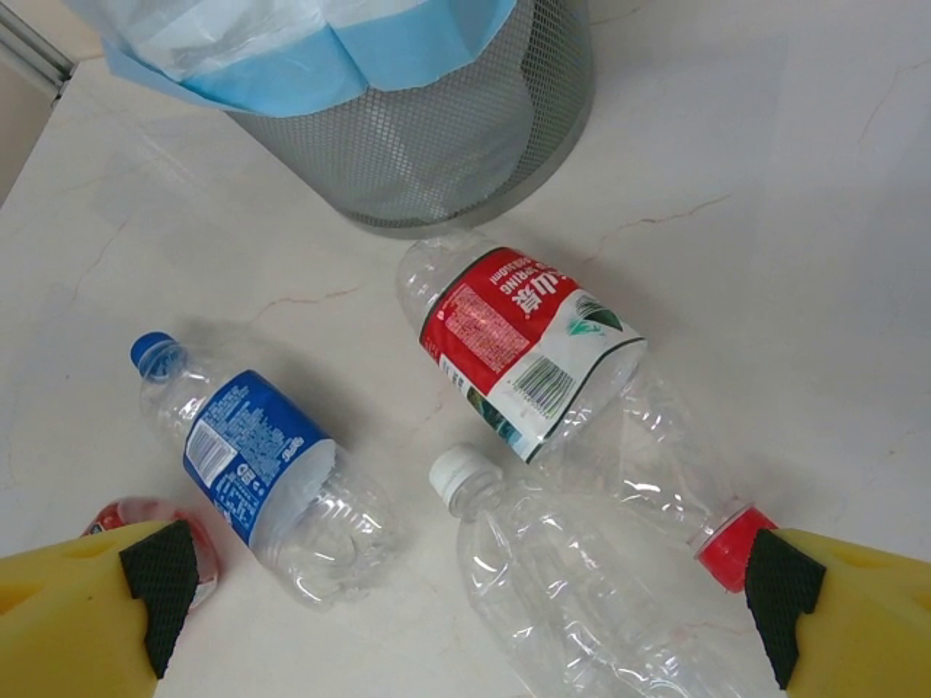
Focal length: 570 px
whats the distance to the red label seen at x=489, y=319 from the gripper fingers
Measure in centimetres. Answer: Something like 20.0 cm.
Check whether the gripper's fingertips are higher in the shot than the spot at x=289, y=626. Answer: Yes.
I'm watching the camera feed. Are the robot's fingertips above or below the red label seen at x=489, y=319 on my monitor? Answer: In the image, the robot's fingertips are below the red label seen at x=489, y=319.
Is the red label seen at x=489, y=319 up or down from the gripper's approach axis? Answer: In the gripper's own frame, the vertical direction toward the red label seen at x=489, y=319 is down.
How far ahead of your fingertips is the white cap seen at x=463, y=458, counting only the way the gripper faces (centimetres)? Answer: Close to 15.6 cm.
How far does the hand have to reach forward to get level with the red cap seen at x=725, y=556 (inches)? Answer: Approx. 3.5 in.
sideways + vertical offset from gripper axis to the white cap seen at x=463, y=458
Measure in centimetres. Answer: Move the gripper 0.3 cm to the left and 10.1 cm down.
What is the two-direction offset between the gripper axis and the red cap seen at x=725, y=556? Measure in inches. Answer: The in-plane displacement from the gripper axis to the red cap seen at x=725, y=556 amounts to 3.8 in to the right and 3.8 in down.
